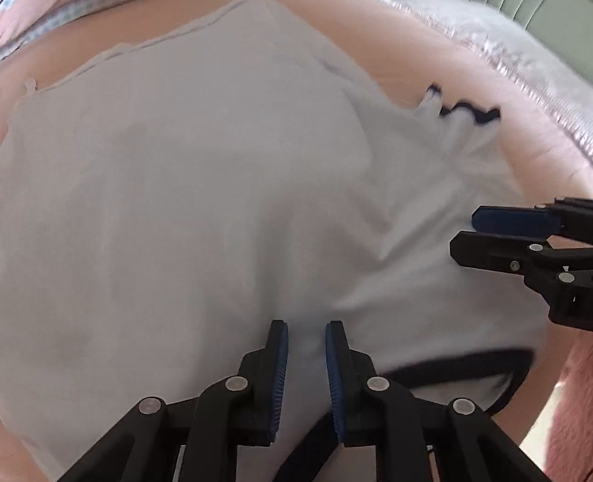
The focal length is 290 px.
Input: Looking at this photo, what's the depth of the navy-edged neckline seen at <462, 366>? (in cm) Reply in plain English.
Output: The depth of the navy-edged neckline seen at <462, 366> is 11.8 centimetres.
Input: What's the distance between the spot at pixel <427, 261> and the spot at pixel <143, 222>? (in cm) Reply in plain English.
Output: The distance from the spot at pixel <427, 261> to the spot at pixel <143, 222> is 15.6 centimetres.
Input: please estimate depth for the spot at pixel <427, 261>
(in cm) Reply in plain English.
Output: In this image, the depth of the spot at pixel <427, 261> is roughly 14.4 centimetres.
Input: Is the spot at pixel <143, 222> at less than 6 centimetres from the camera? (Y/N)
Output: N
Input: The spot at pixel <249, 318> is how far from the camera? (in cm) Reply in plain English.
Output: The spot at pixel <249, 318> sits 12.3 centimetres from the camera.
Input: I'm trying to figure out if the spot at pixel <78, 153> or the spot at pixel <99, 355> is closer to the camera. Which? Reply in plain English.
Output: When the spot at pixel <78, 153> and the spot at pixel <99, 355> are compared by distance to the camera, the closer is the spot at pixel <99, 355>.
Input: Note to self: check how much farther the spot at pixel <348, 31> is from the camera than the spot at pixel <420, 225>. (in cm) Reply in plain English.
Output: Measured from the camera, the spot at pixel <348, 31> sits behind the spot at pixel <420, 225> by 15.2 centimetres.
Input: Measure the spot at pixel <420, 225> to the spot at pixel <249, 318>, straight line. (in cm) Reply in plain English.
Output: The spot at pixel <420, 225> and the spot at pixel <249, 318> sit about 10.7 centimetres from each other.
